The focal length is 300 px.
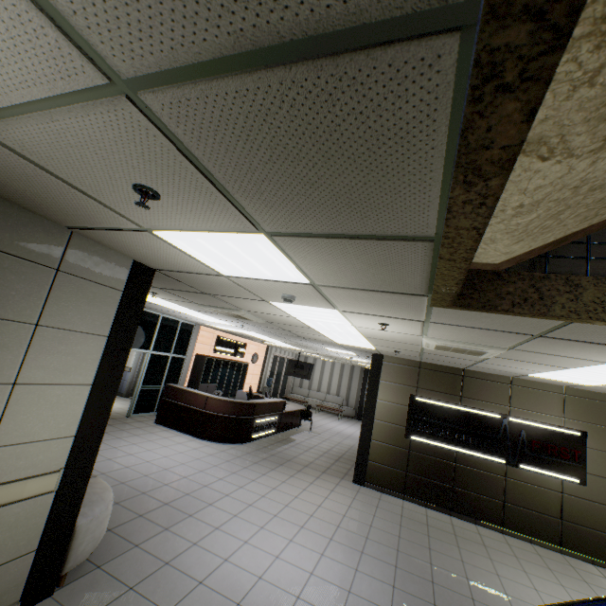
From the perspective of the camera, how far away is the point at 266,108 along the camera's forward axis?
93 cm

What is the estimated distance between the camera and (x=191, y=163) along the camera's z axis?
4.28 ft

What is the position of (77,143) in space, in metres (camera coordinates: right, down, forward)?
(-0.99, -0.70, 1.33)

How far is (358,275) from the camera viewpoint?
89.3 inches

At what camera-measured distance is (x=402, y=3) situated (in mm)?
608

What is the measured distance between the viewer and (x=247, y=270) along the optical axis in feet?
9.05

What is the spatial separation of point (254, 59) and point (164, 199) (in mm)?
1100

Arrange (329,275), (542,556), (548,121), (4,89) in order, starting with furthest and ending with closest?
(542,556) > (329,275) > (4,89) > (548,121)

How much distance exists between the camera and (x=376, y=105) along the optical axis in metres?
0.85

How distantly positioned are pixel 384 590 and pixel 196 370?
30.2ft

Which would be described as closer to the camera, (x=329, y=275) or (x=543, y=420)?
(x=329, y=275)

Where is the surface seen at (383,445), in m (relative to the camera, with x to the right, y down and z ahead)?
(2.04, 3.58, 7.62)

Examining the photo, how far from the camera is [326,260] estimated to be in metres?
2.11

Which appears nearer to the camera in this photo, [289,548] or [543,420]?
[289,548]

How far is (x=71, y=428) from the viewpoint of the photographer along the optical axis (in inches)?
113

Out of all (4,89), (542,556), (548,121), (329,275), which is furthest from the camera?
(542,556)

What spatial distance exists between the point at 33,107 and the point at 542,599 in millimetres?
7499

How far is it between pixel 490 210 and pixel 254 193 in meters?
0.98

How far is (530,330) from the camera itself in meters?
2.81

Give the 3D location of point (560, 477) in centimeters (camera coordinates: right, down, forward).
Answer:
(536, 364, 631)

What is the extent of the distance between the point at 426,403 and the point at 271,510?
4366mm

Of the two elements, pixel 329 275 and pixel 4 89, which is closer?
pixel 4 89

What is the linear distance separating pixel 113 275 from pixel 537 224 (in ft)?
11.6
